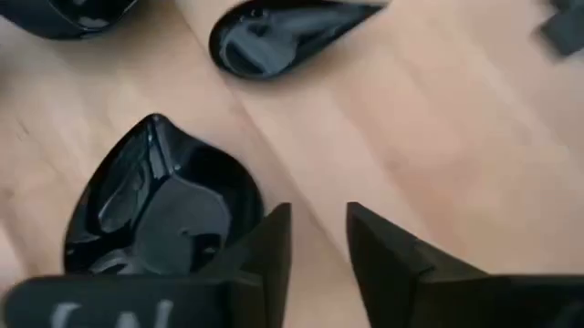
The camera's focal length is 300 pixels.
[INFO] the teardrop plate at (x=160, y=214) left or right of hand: Left.
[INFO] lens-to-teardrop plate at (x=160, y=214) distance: 140 millimetres.
